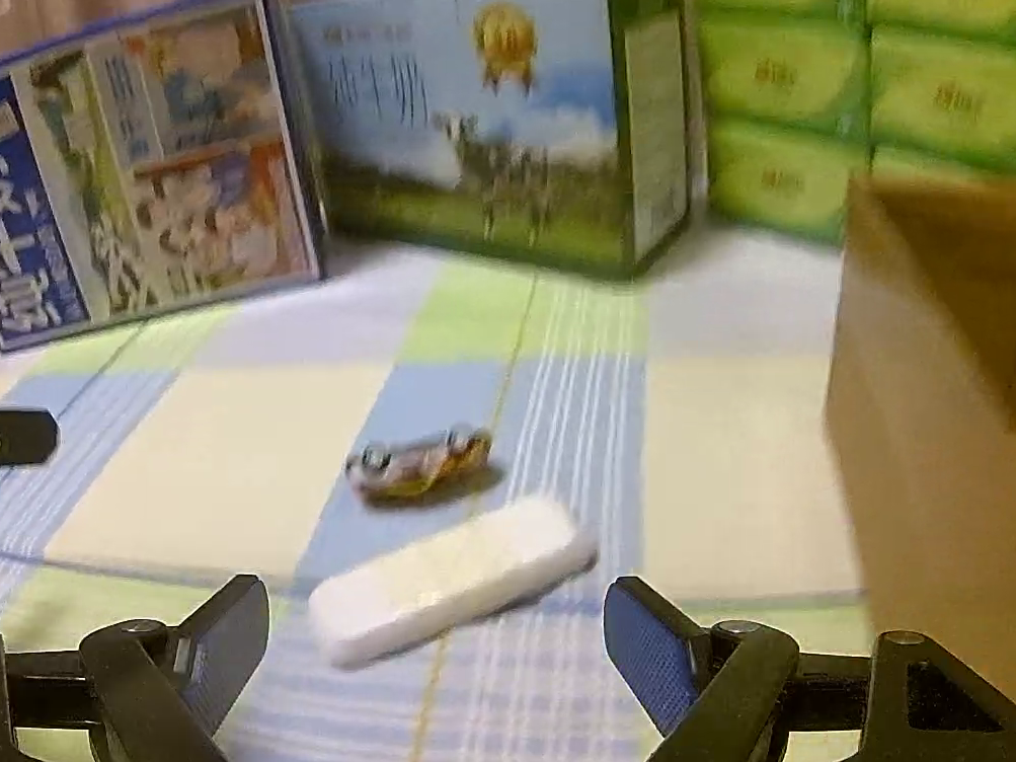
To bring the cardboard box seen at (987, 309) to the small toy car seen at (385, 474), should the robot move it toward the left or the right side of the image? left
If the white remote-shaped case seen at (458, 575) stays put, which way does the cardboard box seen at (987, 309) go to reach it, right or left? left
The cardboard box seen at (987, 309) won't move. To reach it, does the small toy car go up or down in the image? up
